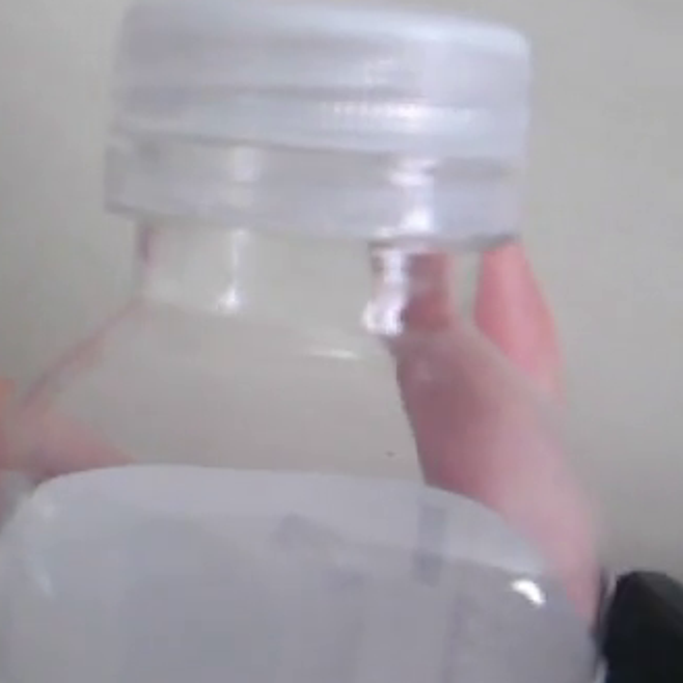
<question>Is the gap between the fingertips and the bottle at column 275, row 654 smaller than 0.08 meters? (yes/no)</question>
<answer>yes</answer>
